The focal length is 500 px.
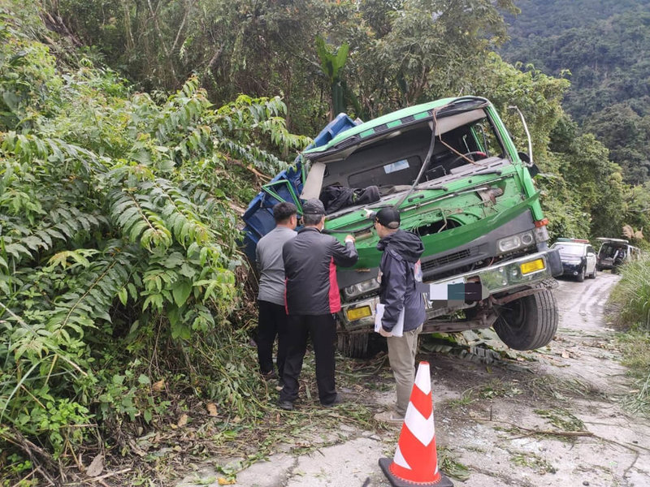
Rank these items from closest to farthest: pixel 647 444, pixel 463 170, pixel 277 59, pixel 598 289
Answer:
pixel 647 444 < pixel 463 170 < pixel 277 59 < pixel 598 289

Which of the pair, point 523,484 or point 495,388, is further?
point 495,388

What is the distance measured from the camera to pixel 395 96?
39.0 feet

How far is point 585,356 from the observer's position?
20.5 ft

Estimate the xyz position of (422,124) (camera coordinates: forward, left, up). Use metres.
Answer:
(5.25, -1.03, 1.25)

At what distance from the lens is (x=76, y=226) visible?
11.2 ft

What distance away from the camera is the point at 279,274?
4.46m

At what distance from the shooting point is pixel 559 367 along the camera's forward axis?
5480 millimetres

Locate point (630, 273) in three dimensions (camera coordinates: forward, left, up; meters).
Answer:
(9.20, -5.62, -0.56)

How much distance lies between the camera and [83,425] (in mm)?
2902

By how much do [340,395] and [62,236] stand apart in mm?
2554

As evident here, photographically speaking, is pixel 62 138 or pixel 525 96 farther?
pixel 525 96

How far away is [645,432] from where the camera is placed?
384cm

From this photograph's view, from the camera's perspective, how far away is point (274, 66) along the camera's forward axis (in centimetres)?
1104

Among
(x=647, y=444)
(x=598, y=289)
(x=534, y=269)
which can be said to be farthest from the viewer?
(x=598, y=289)

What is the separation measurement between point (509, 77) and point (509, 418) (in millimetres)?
11067

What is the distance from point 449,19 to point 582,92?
190ft

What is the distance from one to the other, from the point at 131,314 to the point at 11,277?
34.4 inches

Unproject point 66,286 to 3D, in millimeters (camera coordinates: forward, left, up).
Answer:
(3334, 1729, -285)

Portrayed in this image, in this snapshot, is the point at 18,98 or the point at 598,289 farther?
the point at 598,289

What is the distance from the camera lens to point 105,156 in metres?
3.97

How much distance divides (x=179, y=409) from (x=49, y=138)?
212cm

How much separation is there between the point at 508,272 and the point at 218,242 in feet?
8.25
